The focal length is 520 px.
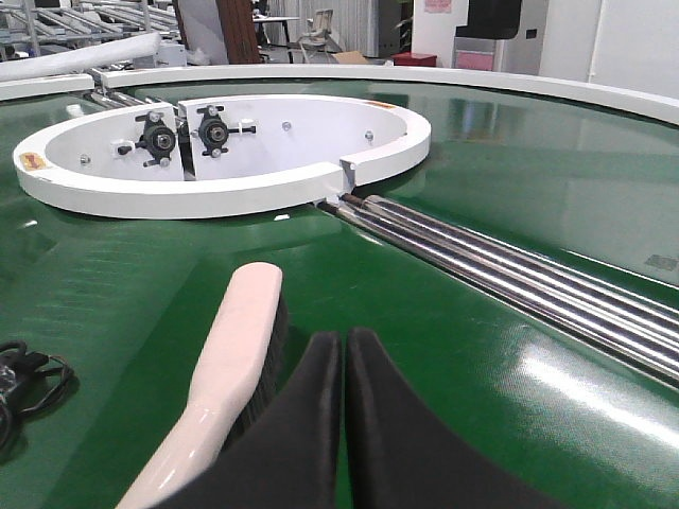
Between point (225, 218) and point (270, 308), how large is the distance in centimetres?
29.2

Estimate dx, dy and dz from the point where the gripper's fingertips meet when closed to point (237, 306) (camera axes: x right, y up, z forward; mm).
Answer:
(-66, -15, 215)

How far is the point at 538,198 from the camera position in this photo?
2.179ft

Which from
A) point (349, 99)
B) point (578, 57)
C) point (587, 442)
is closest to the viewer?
point (587, 442)

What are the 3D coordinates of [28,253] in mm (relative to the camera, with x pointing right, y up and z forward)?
(-315, -18, 533)

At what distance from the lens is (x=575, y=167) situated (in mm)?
784

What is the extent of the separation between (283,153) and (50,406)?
84.6cm

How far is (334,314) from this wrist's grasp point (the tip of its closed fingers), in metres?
0.310

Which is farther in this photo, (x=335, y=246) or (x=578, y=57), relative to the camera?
(x=578, y=57)

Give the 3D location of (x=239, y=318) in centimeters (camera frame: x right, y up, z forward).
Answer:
(-6.2, -5.1, 32.4)

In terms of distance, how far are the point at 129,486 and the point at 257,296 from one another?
0.418 feet

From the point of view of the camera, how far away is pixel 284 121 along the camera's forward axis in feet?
3.675

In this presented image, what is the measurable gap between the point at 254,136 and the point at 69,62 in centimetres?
100.6

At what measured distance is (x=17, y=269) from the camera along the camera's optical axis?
1.654 ft

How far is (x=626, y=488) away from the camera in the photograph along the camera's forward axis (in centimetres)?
27.4

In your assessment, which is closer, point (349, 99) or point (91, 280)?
point (91, 280)

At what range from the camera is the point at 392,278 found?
0.481 m

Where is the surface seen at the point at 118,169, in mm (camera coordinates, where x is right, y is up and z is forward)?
(-404, 122, 960)

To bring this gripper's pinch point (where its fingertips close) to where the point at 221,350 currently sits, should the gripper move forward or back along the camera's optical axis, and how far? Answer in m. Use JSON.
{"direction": "forward", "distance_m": 0.173}

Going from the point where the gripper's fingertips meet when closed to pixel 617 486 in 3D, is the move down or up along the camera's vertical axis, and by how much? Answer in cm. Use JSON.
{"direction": "down", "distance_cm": 10.1}

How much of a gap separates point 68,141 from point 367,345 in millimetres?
881

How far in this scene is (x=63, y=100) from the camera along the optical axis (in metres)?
1.305

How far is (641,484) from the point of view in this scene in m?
0.276

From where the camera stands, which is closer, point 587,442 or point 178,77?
point 587,442

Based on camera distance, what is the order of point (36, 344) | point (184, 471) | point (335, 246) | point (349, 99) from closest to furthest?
point (184, 471) → point (36, 344) → point (335, 246) → point (349, 99)

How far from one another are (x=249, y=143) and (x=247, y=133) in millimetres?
23

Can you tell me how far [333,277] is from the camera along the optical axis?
0.485 metres
